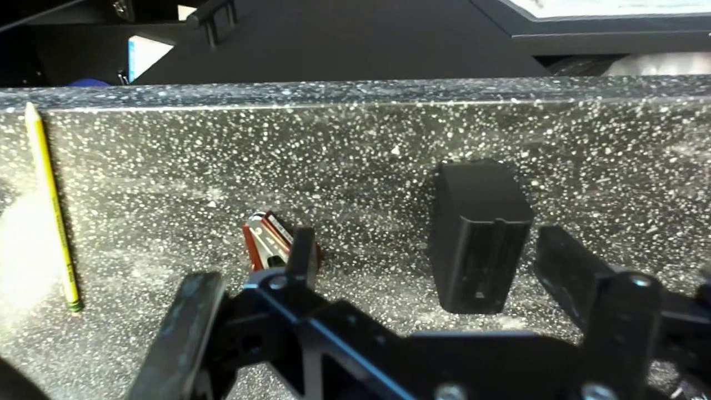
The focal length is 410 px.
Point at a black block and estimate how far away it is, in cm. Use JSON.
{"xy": [482, 218], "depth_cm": 20.1}
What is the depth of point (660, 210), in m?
0.26
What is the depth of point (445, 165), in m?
0.24
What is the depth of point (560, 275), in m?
0.14
